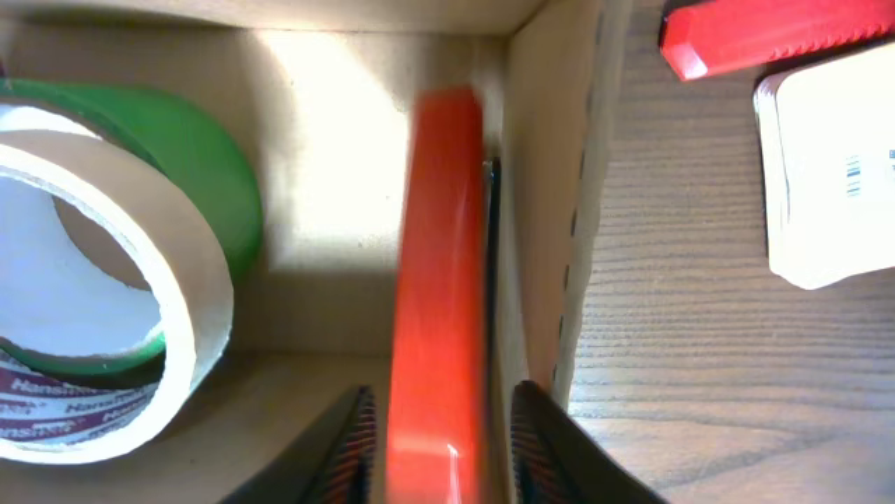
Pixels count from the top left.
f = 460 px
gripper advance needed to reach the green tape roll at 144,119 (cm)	5.9
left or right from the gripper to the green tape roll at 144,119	left
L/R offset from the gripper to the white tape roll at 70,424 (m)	left by 0.106
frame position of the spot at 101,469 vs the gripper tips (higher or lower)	lower
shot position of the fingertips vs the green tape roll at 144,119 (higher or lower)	lower
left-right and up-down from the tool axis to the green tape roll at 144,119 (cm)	left by 8.5, up by 5.2
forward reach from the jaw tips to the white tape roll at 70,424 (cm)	2.3
